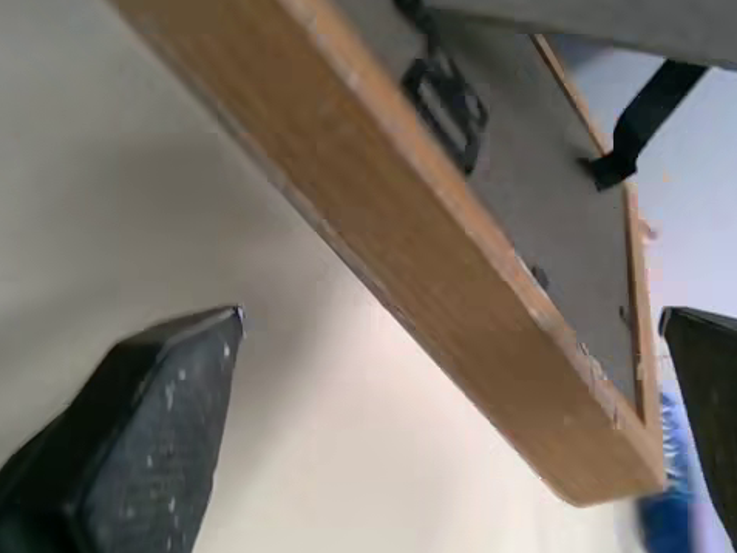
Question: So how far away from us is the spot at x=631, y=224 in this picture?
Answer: 7.8 in

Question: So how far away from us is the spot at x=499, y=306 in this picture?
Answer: 3.8 in

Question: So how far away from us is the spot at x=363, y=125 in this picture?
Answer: 3.3 in

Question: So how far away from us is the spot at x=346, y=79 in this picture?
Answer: 3.2 in

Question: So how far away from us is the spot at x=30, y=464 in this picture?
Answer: 2.3 in

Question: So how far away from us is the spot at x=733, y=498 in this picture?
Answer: 3.0 in

